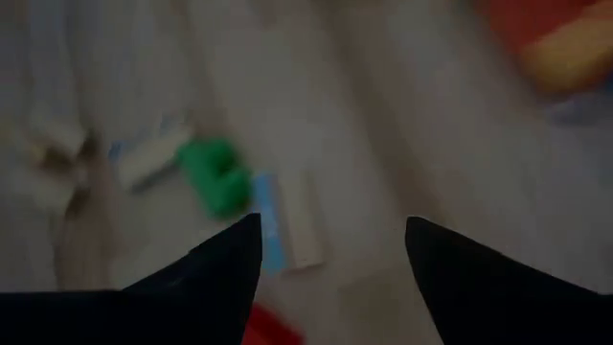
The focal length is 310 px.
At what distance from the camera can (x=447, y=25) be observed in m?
0.27

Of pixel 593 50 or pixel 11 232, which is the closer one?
pixel 593 50

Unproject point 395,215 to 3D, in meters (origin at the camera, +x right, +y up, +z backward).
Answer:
(0.068, -0.033, -0.245)

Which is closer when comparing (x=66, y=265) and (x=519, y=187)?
(x=519, y=187)

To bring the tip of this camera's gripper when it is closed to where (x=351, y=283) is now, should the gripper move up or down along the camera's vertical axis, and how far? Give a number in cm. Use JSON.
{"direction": "down", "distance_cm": 6.6}

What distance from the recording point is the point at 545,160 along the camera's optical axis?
0.771ft

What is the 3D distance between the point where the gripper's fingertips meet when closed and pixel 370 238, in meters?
0.14

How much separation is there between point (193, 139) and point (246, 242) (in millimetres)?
216

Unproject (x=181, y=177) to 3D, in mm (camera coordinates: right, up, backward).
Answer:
(-115, -4, -281)

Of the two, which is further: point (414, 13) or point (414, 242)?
point (414, 13)

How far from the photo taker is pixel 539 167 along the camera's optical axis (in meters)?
0.23

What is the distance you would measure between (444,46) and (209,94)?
219mm

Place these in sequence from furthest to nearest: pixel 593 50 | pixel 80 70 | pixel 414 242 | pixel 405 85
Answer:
pixel 80 70
pixel 405 85
pixel 593 50
pixel 414 242

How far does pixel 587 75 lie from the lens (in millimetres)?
209

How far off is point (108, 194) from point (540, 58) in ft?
1.22

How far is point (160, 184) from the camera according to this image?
0.28 m

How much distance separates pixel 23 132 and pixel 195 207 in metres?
0.21

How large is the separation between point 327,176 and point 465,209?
110mm

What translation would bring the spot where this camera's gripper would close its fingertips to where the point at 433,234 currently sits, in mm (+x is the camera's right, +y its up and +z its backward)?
(25, 1, 21)

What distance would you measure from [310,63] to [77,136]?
23.5cm

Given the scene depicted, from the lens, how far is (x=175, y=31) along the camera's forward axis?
0.32m

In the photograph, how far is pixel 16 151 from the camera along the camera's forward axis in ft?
1.03

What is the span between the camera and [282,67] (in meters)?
0.29

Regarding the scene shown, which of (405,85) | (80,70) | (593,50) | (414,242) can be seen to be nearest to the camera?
(414,242)

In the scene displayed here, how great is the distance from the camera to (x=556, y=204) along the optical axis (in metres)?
0.23

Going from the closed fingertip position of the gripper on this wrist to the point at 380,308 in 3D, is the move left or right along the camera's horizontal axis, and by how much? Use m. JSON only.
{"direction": "right", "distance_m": 0.043}

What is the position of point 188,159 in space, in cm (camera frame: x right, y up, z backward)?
(-9.7, 1.1, -25.1)
